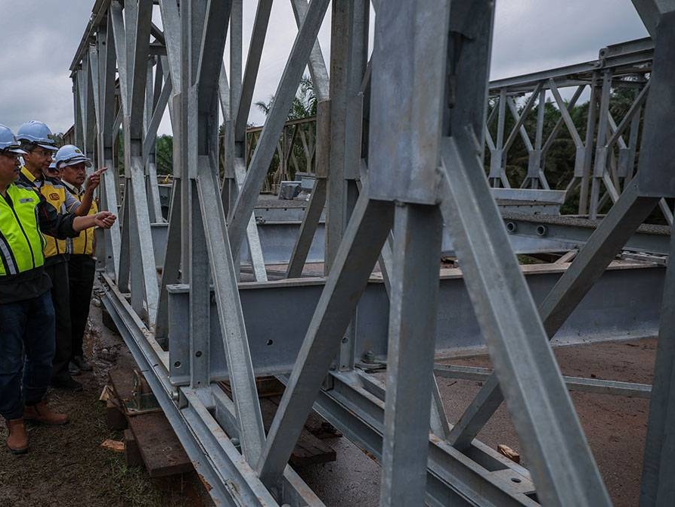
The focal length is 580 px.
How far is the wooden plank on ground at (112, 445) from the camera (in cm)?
388.9
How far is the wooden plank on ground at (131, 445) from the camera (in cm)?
353.3
